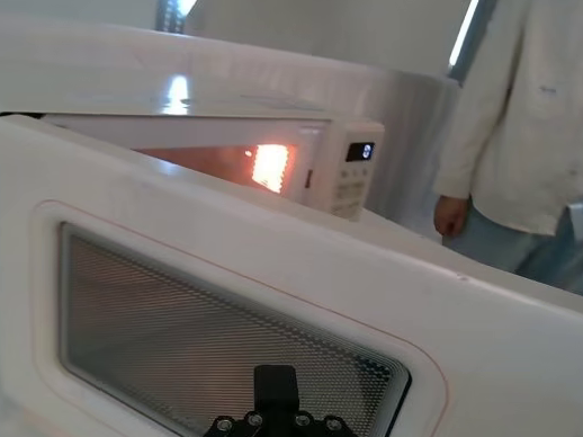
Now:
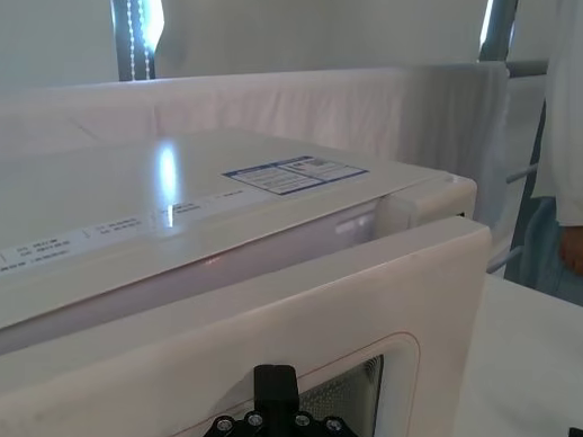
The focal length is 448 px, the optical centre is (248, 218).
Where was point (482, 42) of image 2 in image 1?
[451, 63]
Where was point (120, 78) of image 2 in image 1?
[157, 29]
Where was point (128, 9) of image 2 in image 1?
out of view
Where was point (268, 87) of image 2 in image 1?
[268, 58]
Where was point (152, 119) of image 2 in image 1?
[185, 63]
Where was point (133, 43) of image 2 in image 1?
[170, 6]
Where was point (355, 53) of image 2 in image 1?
[341, 50]
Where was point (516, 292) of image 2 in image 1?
[420, 240]
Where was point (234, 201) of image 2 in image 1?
[246, 105]
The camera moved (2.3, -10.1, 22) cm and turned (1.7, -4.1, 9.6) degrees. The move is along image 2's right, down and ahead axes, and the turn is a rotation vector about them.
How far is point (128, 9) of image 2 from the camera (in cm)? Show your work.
Same point in image 1: out of view, so can't triangulate
Depth by eye ≈ 70.3 cm
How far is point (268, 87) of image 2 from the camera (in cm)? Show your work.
Same point in image 1: (268, 58)
Lens distortion: small
Corrected for the turn = (268, 58) rotated by (-1.7, 4.1, -9.6) degrees = (274, 68)
Shift in y = 68 − 87 = -19 px
Pixels from centre = 68 − 218 = -150 px
Depth = (focal length × move down − pixels from centre × move ahead) / shift = (448 × (-10.1) − (-150) × 22) / (-19) = (-4524.8 − (-3300)) / (-19) = -1224.8 / (-19) = 64.5 cm
